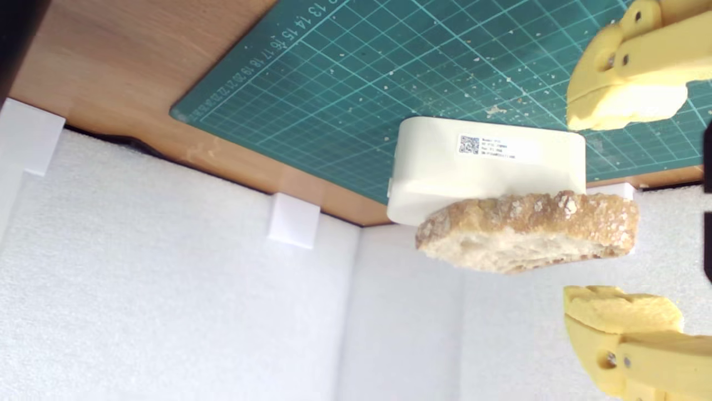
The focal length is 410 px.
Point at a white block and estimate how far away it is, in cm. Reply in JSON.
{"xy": [295, 213], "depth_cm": 64.2}
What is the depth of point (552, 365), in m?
0.42
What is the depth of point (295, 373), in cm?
62.3
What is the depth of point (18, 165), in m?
0.44
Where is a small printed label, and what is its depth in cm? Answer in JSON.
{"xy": [510, 149], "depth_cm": 32.5}
